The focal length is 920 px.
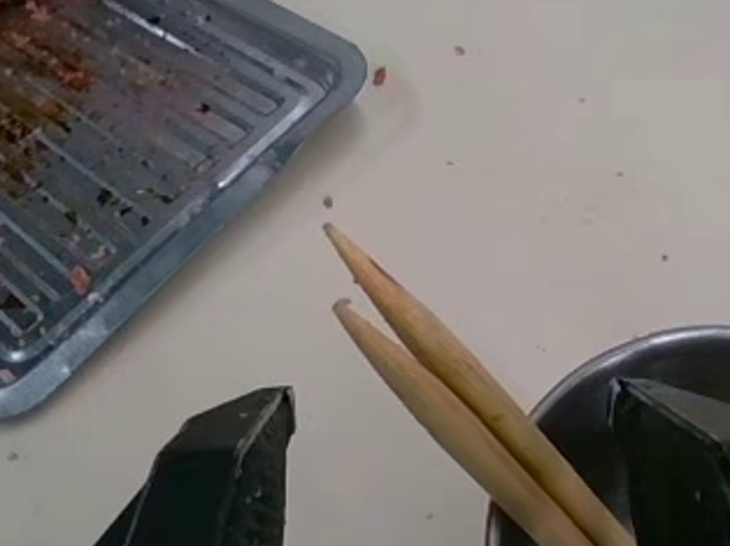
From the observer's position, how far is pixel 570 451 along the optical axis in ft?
0.46

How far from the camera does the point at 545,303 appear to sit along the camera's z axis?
9.03 inches

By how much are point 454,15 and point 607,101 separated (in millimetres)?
62

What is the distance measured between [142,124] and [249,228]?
0.177 feet

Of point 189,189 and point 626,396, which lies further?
point 189,189

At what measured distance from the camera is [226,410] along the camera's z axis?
9.1 centimetres

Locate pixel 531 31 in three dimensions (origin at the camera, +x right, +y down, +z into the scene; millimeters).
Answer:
(52, -76, 293)

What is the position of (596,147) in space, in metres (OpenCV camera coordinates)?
(0.065, -0.035, 0.259)

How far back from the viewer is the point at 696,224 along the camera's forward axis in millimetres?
238

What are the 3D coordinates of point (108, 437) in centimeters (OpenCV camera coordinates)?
(-6.2, 4.0, 22.4)

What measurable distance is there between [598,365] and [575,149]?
0.13 m

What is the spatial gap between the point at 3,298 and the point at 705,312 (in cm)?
18.1

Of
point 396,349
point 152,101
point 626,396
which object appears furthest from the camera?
point 152,101

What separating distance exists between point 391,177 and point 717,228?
8.9cm

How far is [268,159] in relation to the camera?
0.854 ft

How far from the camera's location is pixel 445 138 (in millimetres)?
269

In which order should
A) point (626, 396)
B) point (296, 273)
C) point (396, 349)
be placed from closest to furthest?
1. point (626, 396)
2. point (396, 349)
3. point (296, 273)

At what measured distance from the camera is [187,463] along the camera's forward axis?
0.08 meters

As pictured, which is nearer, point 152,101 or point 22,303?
point 22,303

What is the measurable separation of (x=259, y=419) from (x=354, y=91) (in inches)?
7.72

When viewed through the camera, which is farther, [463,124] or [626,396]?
[463,124]

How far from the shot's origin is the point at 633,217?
242 millimetres

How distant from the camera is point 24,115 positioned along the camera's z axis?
29.3cm
